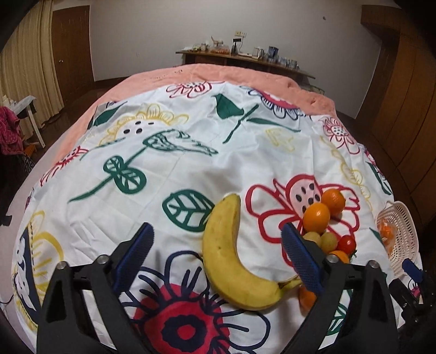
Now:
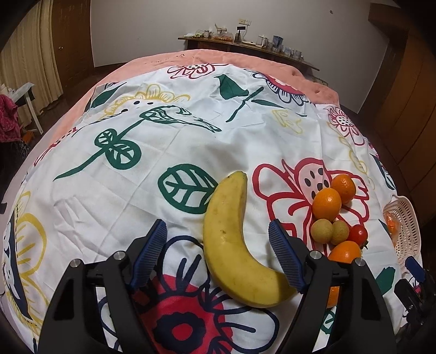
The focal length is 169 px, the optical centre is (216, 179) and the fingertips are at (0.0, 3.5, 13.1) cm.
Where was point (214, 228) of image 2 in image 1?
[211, 244]
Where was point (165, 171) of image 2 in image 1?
[168, 196]
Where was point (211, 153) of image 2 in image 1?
[208, 178]
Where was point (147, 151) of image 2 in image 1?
[152, 178]
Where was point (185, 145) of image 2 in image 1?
[185, 172]
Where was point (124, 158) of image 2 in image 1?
[131, 184]
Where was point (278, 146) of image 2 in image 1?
[271, 166]
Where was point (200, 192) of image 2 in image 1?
[200, 213]
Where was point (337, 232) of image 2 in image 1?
[325, 244]
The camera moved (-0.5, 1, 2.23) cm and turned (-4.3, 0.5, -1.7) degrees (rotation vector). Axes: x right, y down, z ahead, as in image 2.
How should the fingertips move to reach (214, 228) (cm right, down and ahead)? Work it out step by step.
Same point in image 1: (211, 244)
Lens distortion: small
Without the rotation = (211, 244) rotated by (4.3, -0.5, 1.7) degrees = (208, 230)
Parallax in x = 208 - 214 = -6 px, too small to triangulate
Depth: about 11.4 cm
Right of the camera = (x - centre x) * depth / focal length = (214 - 216) * 11.4 / 169 = -0.1 cm
Down from the camera = (y - centre y) * depth / focal length = (228 - 179) * 11.4 / 169 = 3.3 cm
From the fingertips = (right, down, depth) - fingertips = (-0.1, 3.3, 11.4) - (0.0, 3.5, 13.1) = (-0.1, -0.2, -1.7) cm
Would the fingertips close on that exact spot? yes
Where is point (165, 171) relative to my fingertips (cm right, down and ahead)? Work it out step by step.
Same point in image 1: (168, 196)
Lens distortion: small
Without the rotation = (168, 196) rotated by (4.3, -0.5, 1.7) degrees = (166, 182)
Parallax in y = 182 - 171 = 11 px
Pixels from centre = 182 - 179 = 3 px
Depth = (focal length * move down - pixels from centre * move ahead) / parallax = (169 * 1 - 3 * 2.23) / 11 = (169 - 6.69) / 11 = 162.31 / 11 = 14.8 cm
Right of the camera: about -4.6 cm
Down from the camera: about -0.7 cm
From the fingertips = (right, down, depth) - fingertips = (-4.6, -0.7, 14.8) - (0.0, 3.5, 13.1) = (-4.6, -4.2, 1.7) cm
Would the fingertips close on that exact spot? no
